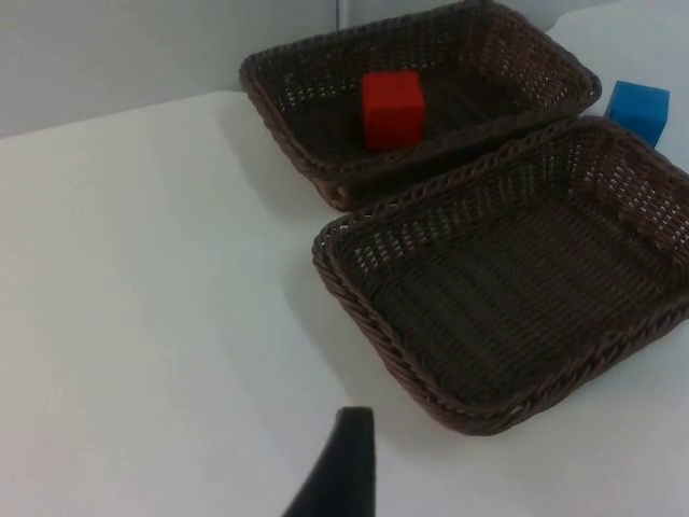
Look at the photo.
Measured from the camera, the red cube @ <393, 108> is 56.6 centimetres away.
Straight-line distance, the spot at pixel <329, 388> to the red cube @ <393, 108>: 24.9 centimetres.
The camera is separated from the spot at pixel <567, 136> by 55.2 centimetres.
